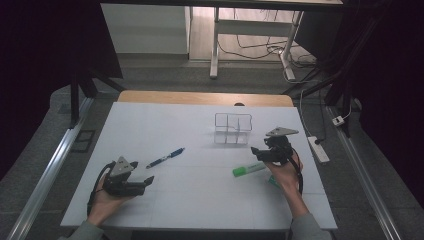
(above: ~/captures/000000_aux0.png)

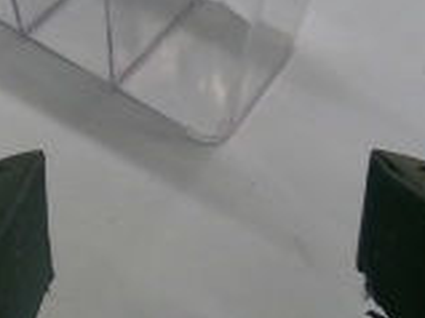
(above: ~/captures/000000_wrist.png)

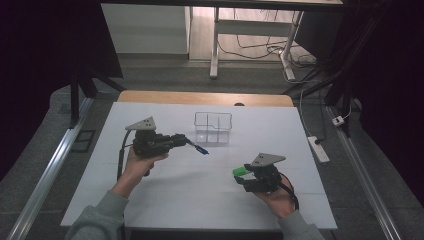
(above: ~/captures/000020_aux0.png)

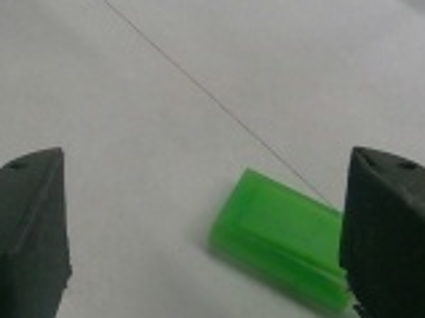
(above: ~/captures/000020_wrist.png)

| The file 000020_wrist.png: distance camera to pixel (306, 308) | 158 mm. |
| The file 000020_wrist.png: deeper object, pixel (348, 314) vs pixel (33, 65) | Pixel (33, 65). |
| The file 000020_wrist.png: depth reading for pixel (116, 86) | 192 mm. |
